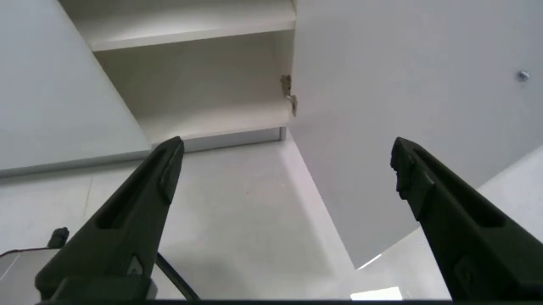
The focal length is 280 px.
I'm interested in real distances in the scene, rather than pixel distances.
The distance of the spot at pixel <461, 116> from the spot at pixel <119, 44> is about 20in.
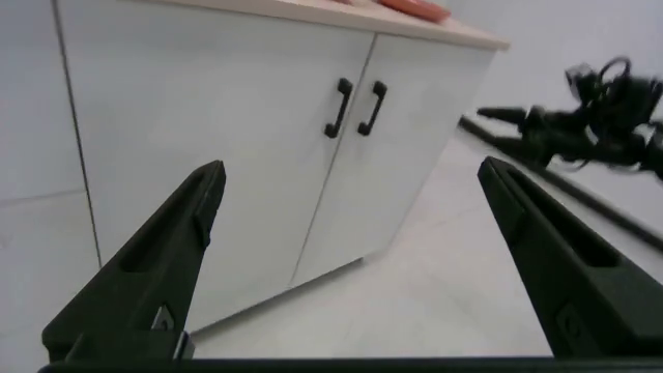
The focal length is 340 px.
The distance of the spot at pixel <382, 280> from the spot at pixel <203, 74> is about 37in.
